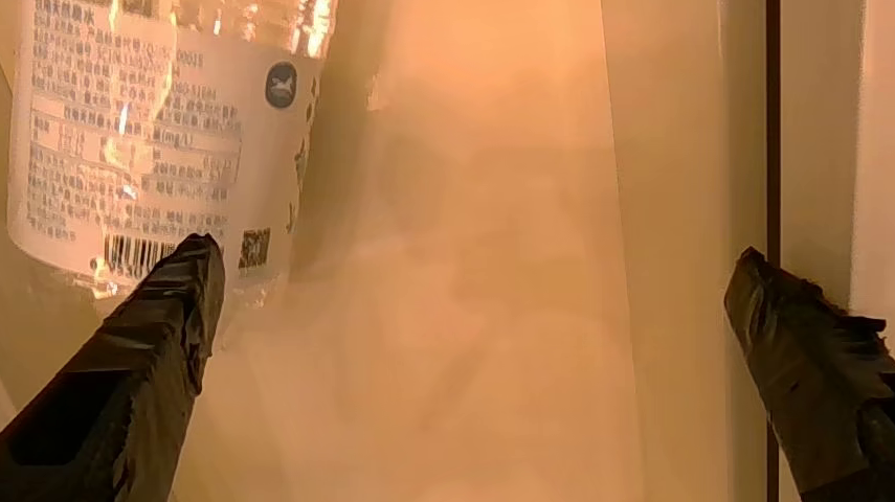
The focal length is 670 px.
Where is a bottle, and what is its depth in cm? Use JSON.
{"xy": [175, 17], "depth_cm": 13.3}
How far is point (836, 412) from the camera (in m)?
0.087
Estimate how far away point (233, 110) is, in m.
0.141
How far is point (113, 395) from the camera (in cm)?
8.0
